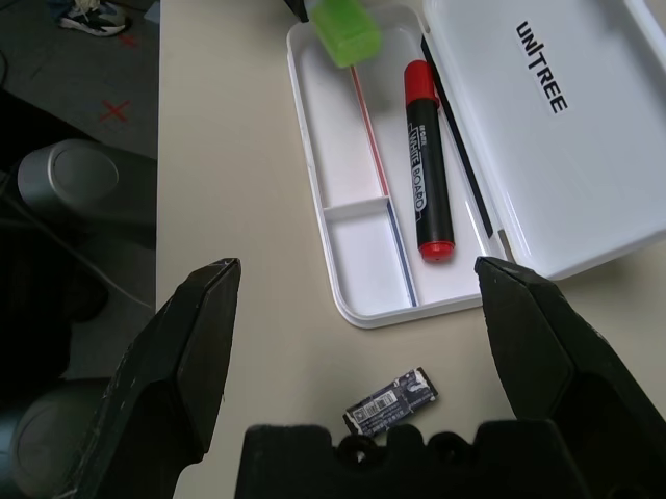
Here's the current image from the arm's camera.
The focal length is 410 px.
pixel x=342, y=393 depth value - 202 millimetres
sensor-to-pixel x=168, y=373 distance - 81 millimetres
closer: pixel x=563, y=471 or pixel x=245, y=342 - pixel x=563, y=471
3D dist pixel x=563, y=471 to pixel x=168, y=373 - 69 millimetres
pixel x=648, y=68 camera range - 150 millimetres
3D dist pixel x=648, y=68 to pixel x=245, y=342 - 210 millimetres
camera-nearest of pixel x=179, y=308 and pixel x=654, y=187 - pixel x=179, y=308
